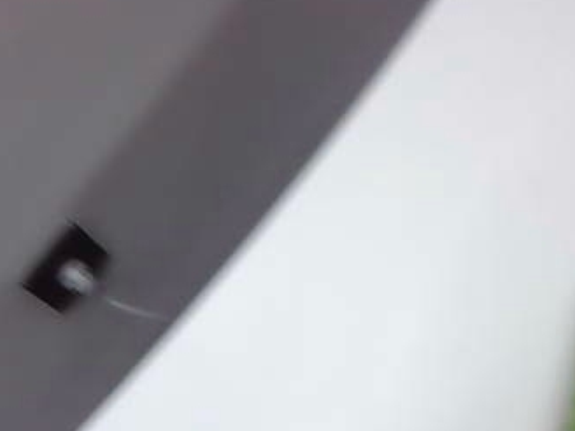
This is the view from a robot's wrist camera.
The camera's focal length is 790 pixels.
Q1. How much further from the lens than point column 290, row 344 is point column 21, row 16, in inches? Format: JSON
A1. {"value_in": 10.1}

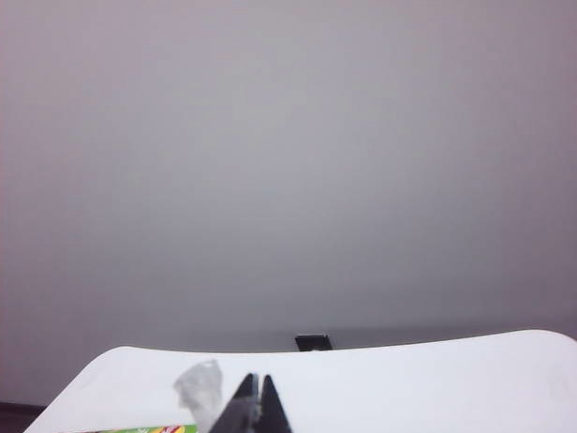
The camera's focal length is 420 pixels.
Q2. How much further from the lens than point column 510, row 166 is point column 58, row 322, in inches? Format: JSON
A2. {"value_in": 26.2}

